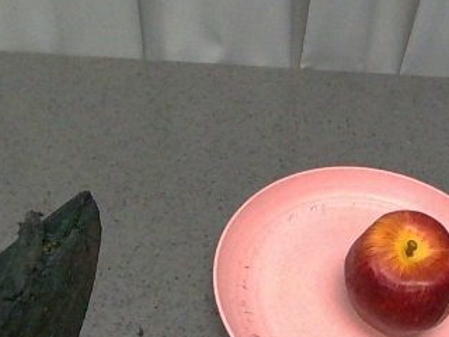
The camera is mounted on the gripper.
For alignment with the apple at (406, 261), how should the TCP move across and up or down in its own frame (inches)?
right: 3.0in and down: 7.9in
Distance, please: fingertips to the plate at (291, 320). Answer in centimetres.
~32.4cm
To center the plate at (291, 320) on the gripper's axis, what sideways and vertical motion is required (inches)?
right: 0.1in and down: 10.3in
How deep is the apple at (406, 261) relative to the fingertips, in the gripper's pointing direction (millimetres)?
~185mm
